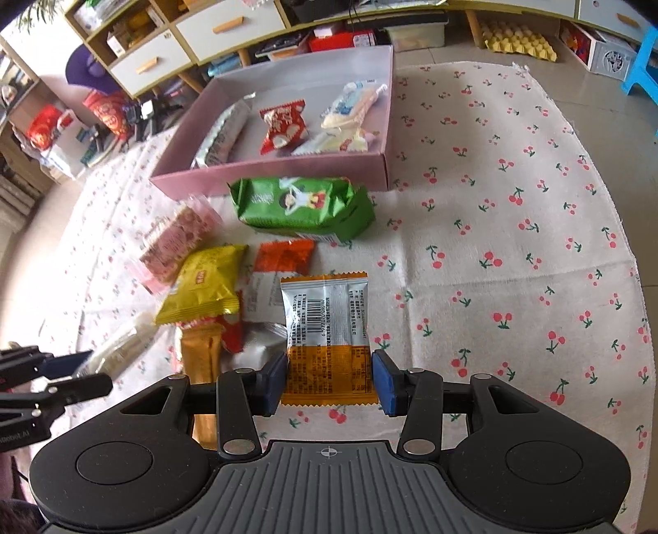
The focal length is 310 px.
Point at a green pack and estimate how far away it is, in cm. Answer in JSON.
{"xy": [302, 206], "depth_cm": 20.2}
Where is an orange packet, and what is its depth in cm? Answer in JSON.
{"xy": [284, 255], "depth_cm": 23.7}
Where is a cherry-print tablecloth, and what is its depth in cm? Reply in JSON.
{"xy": [514, 247], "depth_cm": 19.3}
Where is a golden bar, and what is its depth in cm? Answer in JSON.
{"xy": [204, 362], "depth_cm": 19.9}
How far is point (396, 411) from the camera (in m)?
0.088
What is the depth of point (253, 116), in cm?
33.3
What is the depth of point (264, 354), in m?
0.201
